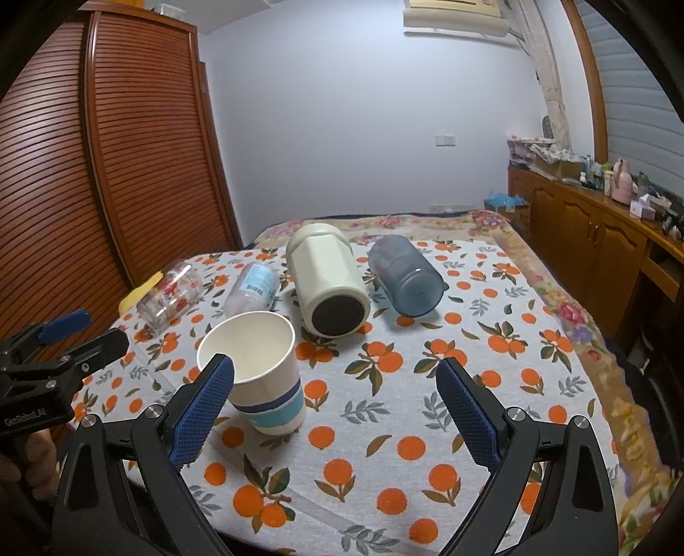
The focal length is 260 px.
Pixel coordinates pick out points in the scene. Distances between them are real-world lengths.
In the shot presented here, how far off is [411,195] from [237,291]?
6.770 ft

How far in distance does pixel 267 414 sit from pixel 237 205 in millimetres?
2486

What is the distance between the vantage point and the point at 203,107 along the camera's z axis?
103.6cm

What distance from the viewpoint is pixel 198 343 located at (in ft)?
0.96

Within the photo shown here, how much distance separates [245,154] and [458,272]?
7.402 ft

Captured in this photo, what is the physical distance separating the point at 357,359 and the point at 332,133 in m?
2.08

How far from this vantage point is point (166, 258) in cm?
91.2

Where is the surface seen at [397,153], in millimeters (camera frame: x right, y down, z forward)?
(508, -1045, 1893)

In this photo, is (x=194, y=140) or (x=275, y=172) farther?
(x=275, y=172)

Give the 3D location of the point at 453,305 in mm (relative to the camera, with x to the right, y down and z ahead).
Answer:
(145, 26, 297)

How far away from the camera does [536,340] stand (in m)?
0.22

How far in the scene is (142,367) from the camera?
0.847 ft

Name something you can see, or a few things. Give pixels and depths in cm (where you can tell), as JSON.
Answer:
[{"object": "cream jar", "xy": [327, 284], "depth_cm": 24.6}, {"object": "blue-grey tumbler", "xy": [404, 277], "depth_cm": 26.7}, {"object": "paper cup", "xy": [261, 370]}]

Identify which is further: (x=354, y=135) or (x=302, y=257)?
(x=354, y=135)

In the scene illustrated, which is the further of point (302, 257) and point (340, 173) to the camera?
point (340, 173)

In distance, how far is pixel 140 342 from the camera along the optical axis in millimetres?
303

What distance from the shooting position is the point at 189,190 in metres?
1.03

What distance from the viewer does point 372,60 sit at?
4.889 ft
